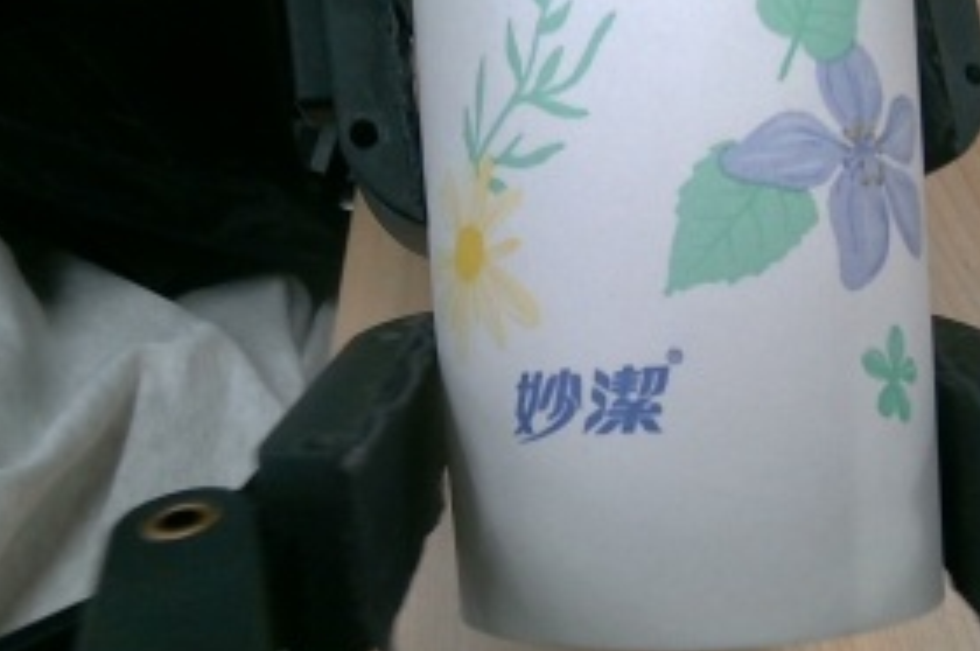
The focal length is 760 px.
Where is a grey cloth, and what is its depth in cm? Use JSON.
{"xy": [71, 397], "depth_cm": 24.2}
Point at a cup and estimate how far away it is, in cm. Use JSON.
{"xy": [663, 50], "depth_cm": 6.8}
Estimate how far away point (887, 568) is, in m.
0.07
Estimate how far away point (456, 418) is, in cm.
8.0
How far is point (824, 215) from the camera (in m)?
0.07
